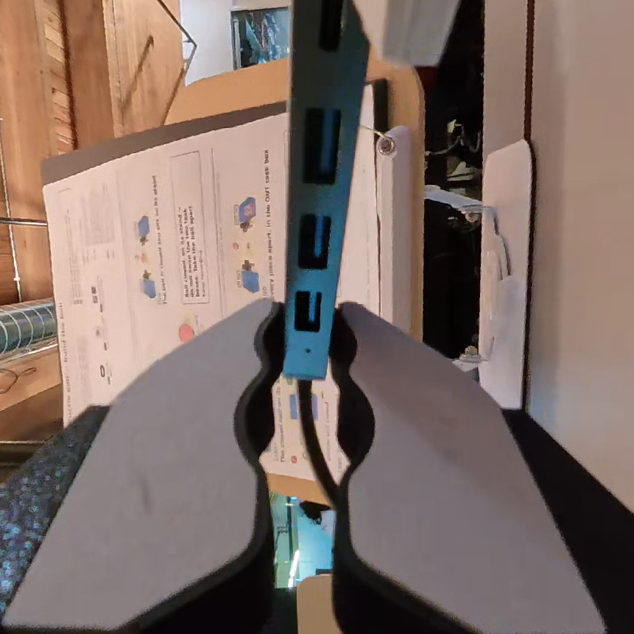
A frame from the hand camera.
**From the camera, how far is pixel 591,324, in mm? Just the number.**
322

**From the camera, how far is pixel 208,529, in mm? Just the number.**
72

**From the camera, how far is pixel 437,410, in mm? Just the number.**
93

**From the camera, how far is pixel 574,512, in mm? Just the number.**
75

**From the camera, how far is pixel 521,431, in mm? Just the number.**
89

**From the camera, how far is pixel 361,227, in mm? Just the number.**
419

